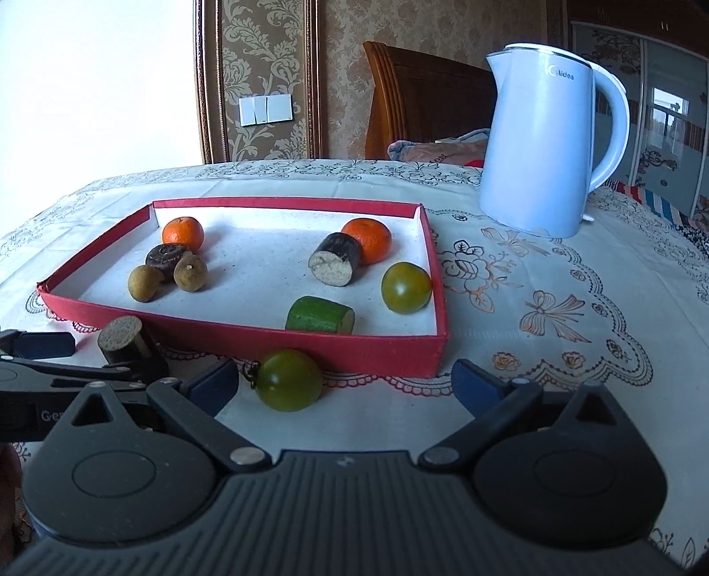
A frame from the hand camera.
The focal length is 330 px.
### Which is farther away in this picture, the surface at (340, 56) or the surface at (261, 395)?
surface at (340, 56)

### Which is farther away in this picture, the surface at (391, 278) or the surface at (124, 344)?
surface at (391, 278)

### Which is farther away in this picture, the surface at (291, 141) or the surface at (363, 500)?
surface at (291, 141)

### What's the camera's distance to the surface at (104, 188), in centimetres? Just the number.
57.1

